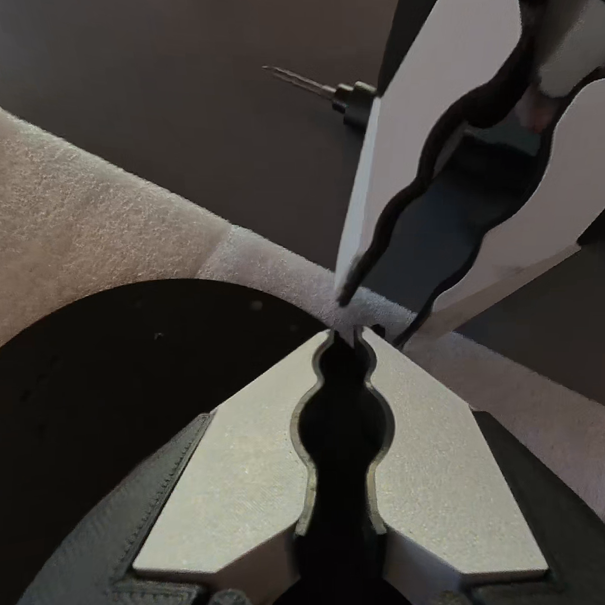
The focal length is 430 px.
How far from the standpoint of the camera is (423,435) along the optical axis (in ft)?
0.274

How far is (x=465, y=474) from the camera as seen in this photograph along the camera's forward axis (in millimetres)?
73

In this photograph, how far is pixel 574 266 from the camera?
172 millimetres

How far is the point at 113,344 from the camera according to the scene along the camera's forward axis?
6.13 inches

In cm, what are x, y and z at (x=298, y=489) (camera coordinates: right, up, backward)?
(-0.1, -3.4, -7.3)

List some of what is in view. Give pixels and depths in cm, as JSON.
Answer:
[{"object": "white foam sheet", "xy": [34, 204], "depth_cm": 18.0}, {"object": "black screwdriver", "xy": [347, 100], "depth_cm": 19.3}, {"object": "flat black plate", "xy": [34, 440], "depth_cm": 14.3}]

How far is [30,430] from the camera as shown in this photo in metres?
0.144

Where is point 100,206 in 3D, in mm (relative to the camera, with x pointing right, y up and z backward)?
(-75, 34, -180)

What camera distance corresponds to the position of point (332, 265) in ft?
0.565

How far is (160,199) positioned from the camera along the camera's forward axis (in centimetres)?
18.1

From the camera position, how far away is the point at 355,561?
0.126m

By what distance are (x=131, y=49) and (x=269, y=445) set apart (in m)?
0.194
